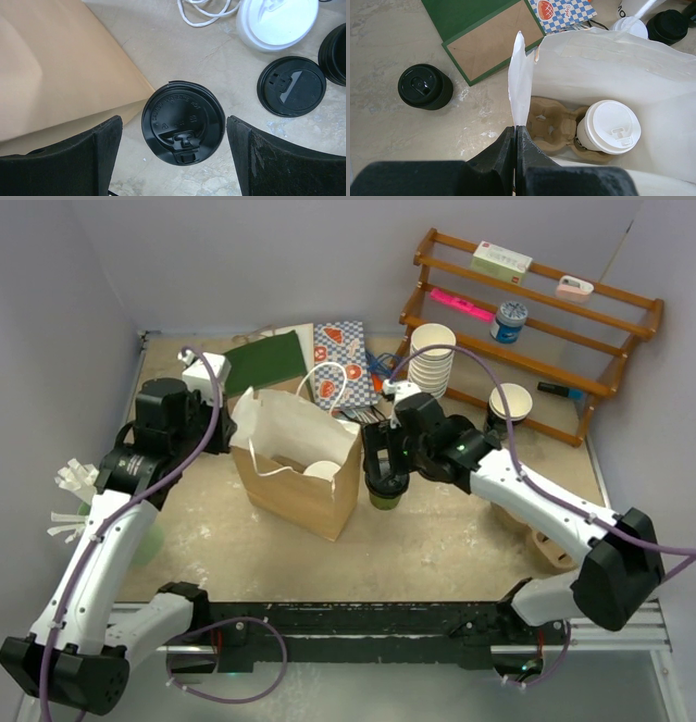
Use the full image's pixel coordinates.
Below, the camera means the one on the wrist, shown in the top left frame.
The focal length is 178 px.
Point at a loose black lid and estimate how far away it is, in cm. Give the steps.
Location: (291, 86)
Opposite edges: (291, 56), (291, 116)
Span in the image = 116 − 56 = 60 px
Real span ≈ 8.6 cm
Depth = focal length × real span ÷ span in the image = 178 × 8.6 ÷ 60 = 25.5 cm
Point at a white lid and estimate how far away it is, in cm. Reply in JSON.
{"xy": [277, 20], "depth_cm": 21.4}
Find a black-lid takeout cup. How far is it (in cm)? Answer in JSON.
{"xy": [183, 122], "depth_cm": 17.5}
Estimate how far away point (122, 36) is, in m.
0.298
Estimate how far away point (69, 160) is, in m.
0.076
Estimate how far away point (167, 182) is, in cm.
32.2
